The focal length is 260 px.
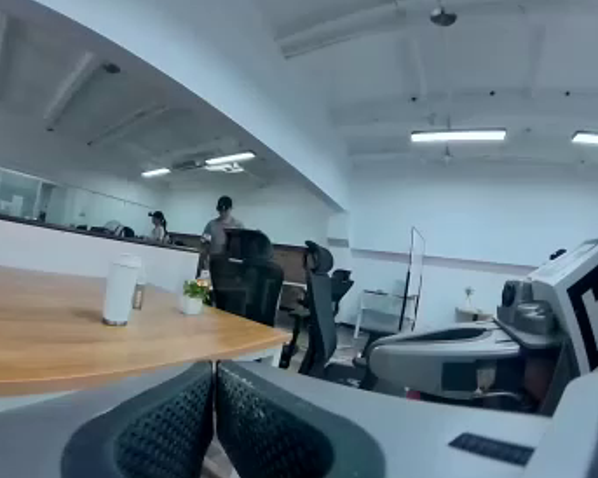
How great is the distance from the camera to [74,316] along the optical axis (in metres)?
0.517

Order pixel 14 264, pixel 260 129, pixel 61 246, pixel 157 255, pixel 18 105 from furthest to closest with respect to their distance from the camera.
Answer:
pixel 18 105 > pixel 260 129 > pixel 157 255 > pixel 61 246 > pixel 14 264

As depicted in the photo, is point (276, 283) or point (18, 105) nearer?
point (276, 283)

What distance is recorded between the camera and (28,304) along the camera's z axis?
0.464m

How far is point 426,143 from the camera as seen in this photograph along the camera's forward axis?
4486 mm

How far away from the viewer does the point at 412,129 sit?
4.175 m

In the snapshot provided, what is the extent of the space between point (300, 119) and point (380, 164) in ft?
7.772

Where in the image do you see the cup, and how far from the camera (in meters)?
(121, 292), 0.575 meters

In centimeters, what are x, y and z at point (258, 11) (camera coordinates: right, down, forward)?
(-26.7, -256.0, 242.9)

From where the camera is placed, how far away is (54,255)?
0.930m

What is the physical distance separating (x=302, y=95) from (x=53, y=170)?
19.895 feet

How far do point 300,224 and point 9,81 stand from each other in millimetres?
6731

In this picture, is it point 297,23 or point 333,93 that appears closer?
point 297,23

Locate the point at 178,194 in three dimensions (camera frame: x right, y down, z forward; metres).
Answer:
(-2.901, -1.121, 5.940)

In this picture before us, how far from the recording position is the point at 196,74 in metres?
1.743

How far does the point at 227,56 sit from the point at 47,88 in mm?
4422

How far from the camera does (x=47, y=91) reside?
10.551 ft

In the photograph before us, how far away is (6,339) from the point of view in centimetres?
27.7
